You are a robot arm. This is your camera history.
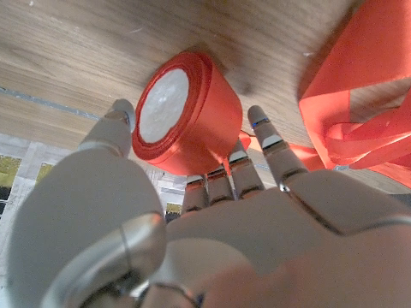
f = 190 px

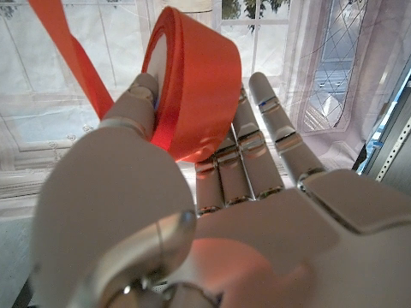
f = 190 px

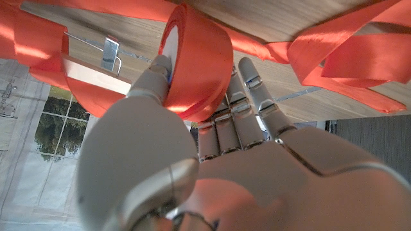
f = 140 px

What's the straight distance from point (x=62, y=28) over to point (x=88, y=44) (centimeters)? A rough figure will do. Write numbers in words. eighteen centimetres
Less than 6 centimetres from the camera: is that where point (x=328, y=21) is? no
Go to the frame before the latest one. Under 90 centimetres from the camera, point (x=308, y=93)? yes
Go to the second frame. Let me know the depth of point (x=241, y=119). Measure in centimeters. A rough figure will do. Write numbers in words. twelve centimetres
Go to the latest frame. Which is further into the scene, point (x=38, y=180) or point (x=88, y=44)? point (x=38, y=180)
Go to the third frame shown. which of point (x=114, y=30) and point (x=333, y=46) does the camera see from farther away point (x=114, y=30)
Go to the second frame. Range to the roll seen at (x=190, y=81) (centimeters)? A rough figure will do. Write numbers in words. nine centimetres
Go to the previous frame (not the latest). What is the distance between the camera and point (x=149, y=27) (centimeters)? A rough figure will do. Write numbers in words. forty-three centimetres
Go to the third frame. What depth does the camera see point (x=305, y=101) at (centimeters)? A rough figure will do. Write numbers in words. thirty-six centimetres
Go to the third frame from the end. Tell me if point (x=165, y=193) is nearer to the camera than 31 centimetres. no
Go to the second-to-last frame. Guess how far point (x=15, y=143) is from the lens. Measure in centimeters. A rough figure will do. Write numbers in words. fifty-one centimetres
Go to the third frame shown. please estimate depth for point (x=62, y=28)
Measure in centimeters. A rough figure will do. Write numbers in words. nineteen centimetres
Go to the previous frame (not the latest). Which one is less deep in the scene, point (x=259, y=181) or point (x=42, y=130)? point (x=259, y=181)
